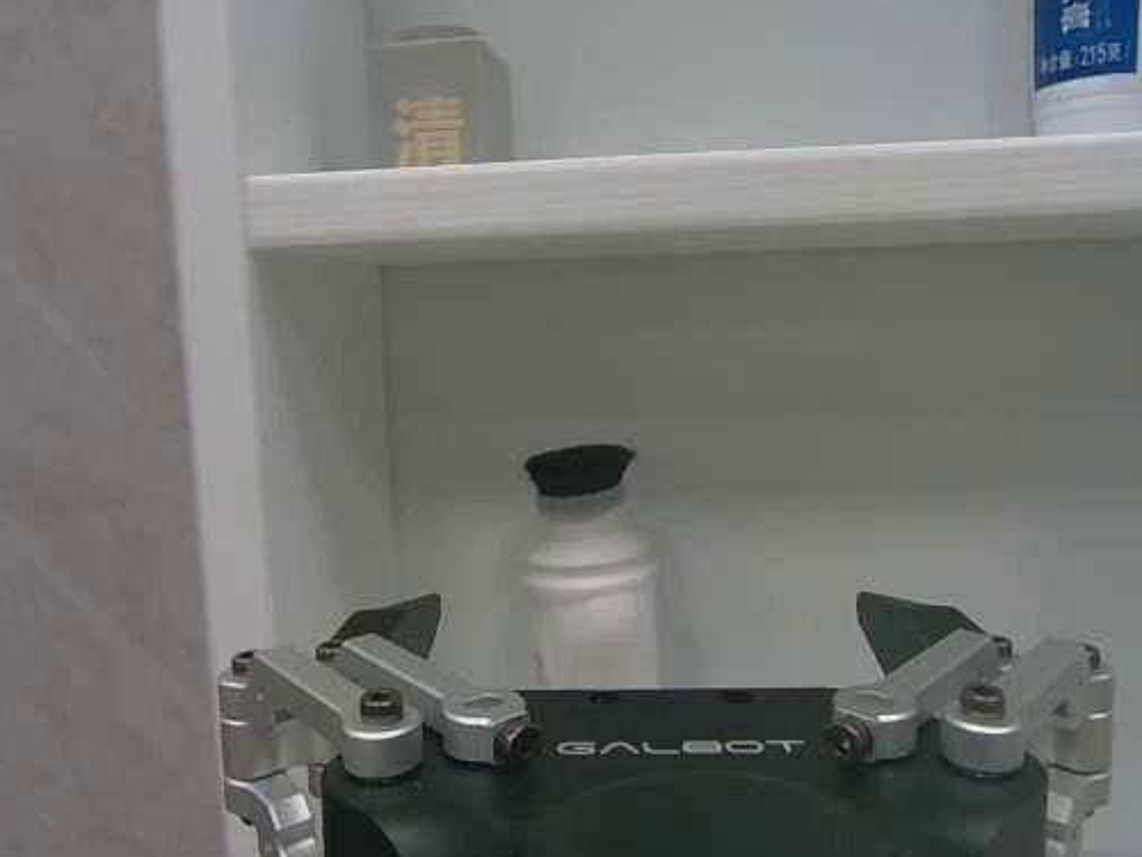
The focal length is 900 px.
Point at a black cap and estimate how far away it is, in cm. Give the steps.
Position in the image: (572, 471)
Endpoints: (531, 476), (629, 466)
Size in the image = sqrt((629 - 531)**2 + (476 - 466)**2) = 99 px
Physical size ~ 2.8 cm
Distance = focal length * physical size / size in the image = 900 * 2.8 / 99 = 25.5 cm
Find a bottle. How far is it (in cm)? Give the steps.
Position in the image: (588, 563)
Endpoints: (526, 569), (656, 566)
Size in the image = sqrt((656 - 526)**2 + (569 - 566)**2) = 130 px
Physical size ~ 3.9 cm
Distance = focal length * physical size / size in the image = 900 * 3.9 / 130 = 27.0 cm
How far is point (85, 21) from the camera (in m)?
0.319
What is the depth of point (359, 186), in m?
0.220
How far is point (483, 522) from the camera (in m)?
0.312
